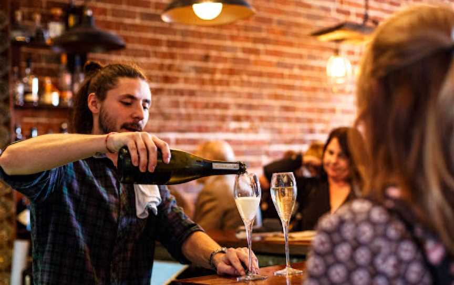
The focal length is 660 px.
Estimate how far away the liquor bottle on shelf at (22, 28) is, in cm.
410.5
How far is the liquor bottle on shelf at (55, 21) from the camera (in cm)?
425.8
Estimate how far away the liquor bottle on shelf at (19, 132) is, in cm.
416.8
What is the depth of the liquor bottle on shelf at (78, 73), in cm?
428.5
